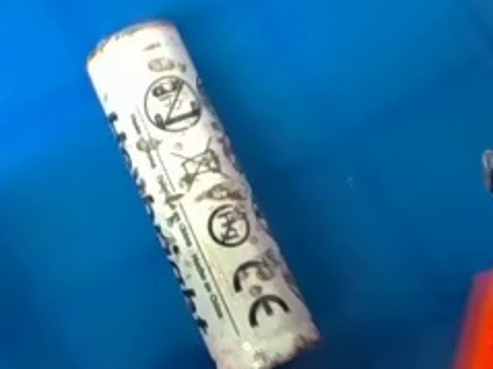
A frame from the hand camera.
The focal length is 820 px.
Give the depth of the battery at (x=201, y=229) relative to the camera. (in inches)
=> The depth is 4.5 inches.
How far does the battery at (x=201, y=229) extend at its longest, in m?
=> It comes to about 0.053 meters.
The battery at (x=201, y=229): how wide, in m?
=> Roughly 0.014 meters.
